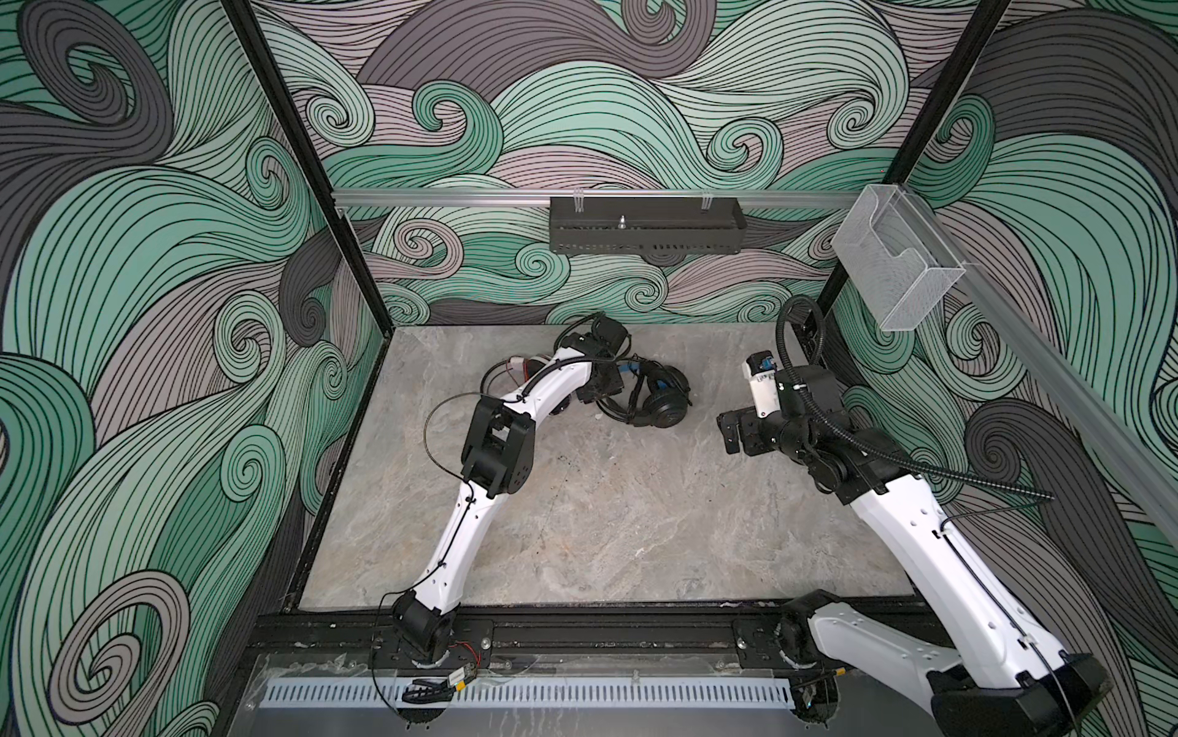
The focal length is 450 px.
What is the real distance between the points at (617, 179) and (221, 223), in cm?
72.6
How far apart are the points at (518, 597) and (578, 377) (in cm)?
41.3
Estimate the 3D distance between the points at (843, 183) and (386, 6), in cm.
95.6
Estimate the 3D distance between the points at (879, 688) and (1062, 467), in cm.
43.3
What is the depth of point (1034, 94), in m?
0.682
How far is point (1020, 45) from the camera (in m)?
0.704
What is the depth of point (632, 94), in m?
0.843
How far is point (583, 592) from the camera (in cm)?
80.9
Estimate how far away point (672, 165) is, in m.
0.950
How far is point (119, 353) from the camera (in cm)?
54.5
